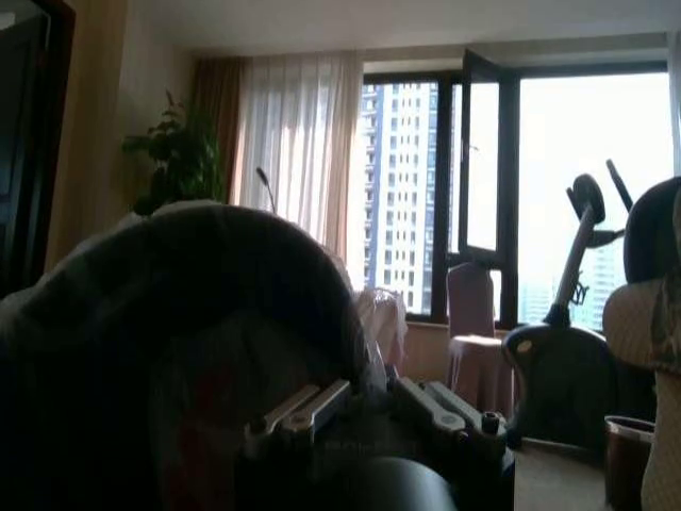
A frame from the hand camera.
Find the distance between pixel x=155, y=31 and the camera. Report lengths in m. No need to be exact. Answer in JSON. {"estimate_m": 3.0}
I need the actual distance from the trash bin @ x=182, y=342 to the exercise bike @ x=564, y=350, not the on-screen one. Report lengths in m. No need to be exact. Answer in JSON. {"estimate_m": 2.4}
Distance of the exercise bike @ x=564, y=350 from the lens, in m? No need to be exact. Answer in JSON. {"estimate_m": 2.1}
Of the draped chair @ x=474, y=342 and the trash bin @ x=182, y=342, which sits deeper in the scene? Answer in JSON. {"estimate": "draped chair"}
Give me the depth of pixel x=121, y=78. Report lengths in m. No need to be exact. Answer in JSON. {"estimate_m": 2.7}
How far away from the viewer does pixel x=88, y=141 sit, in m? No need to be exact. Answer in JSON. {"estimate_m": 2.7}
